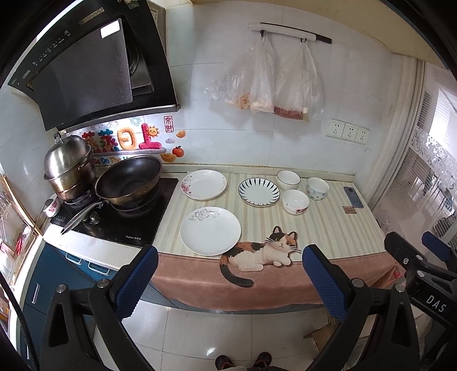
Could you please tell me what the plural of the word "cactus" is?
Cacti or cactuses
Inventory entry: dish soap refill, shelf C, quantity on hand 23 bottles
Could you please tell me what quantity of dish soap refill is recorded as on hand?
The recorded quantity on hand is 23 bottles.
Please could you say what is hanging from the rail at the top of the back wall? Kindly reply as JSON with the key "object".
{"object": "plastic bags"}
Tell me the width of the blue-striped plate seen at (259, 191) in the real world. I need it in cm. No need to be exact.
19
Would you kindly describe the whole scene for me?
This is a kitchen seen from above, with plates, bowls and cups set out on a counter that has a picture of a cat on it. A large pot and a dark pan sit on the stove at the left, beneath a black range hood. Plastic bags hang on the tiled wall, and black gripper parts reach in from the lower corners.
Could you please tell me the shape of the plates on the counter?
Round
